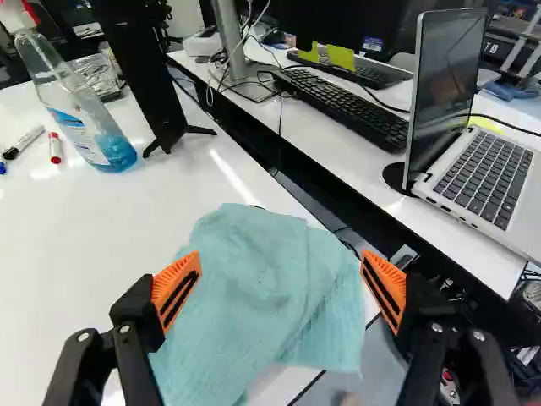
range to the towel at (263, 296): 203 mm
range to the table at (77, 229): 295 mm
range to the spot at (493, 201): 298 mm
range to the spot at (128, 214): 313 mm
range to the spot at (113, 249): 274 mm
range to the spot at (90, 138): 315 mm
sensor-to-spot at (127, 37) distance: 236 mm
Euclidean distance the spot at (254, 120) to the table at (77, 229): 399 mm
